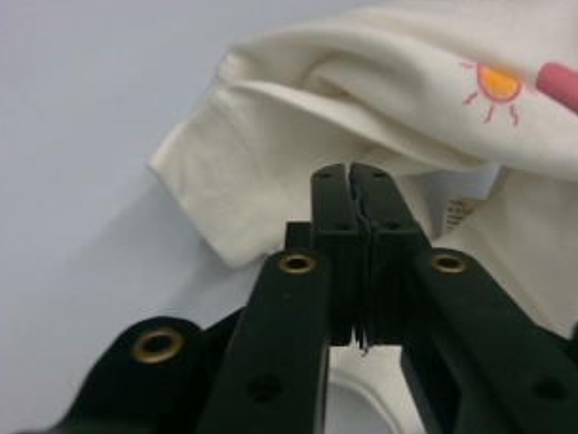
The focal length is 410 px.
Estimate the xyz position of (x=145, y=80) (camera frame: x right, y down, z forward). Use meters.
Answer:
(-0.081, -0.078, 0.241)

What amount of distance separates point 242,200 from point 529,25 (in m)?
0.113

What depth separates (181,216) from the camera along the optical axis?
19.1cm

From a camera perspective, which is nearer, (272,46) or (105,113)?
(272,46)

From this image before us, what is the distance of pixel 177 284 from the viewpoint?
174 mm

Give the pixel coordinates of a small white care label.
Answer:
[464,212]

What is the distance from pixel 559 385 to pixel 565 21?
0.408ft

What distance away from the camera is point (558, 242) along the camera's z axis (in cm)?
12.6

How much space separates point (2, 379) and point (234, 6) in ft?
0.842

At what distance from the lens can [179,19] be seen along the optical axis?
0.906 ft

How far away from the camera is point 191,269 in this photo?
0.178m

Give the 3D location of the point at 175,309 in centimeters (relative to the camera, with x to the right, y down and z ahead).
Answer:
(-4.5, 3.7, 16.8)

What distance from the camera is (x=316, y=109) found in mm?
129

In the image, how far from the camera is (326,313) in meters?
0.065

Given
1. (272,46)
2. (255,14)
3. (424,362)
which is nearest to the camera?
(424,362)

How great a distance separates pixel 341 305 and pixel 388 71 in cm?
7.2

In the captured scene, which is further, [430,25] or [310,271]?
[430,25]

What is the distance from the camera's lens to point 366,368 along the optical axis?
15.9 cm
